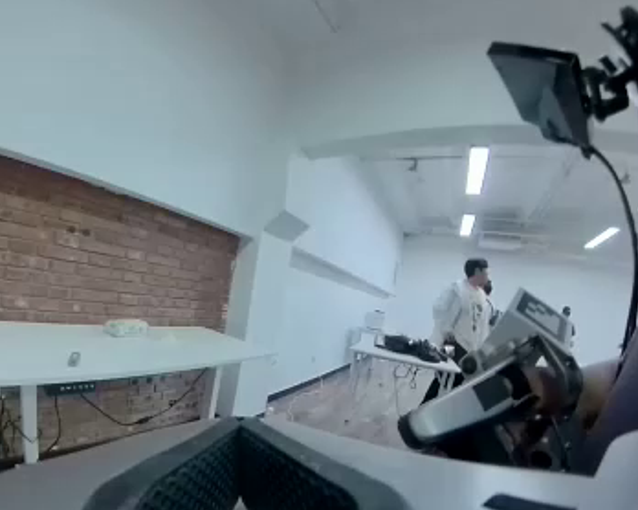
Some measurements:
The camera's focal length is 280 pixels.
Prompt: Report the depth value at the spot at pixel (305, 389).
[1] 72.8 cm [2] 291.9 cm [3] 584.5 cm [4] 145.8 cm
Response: 2

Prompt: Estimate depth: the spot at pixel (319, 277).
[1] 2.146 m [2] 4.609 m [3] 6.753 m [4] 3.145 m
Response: 4

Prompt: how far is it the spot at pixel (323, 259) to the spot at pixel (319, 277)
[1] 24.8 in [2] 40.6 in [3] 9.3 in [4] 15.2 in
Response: 4

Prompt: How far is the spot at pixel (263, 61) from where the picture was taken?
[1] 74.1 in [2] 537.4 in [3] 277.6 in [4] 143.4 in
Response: 1

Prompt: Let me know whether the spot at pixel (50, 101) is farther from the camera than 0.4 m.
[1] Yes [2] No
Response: 1

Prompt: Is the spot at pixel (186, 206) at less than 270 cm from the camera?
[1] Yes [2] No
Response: 1

